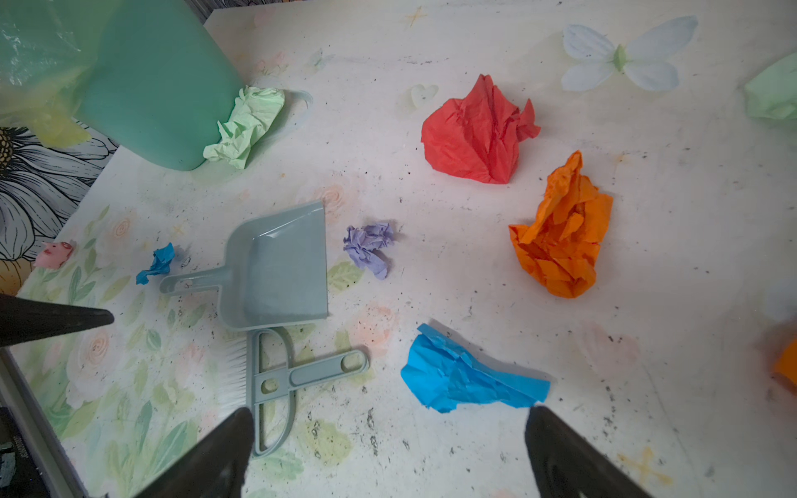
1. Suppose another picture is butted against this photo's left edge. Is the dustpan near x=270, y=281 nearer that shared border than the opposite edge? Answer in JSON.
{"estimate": "yes"}
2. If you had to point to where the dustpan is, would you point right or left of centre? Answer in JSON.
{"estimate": "left"}
